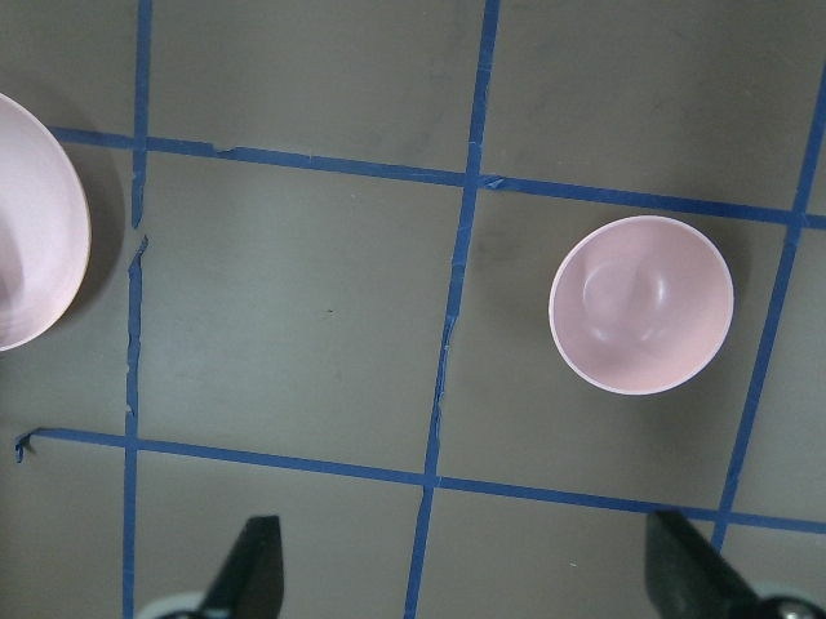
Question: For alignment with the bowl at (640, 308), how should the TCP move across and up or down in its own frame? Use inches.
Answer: 6.0 in to the right, then 1.2 in up

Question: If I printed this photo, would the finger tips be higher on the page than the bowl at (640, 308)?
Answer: no

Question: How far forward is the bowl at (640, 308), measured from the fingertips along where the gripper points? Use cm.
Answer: 28.9 cm

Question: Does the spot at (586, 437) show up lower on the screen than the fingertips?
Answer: no

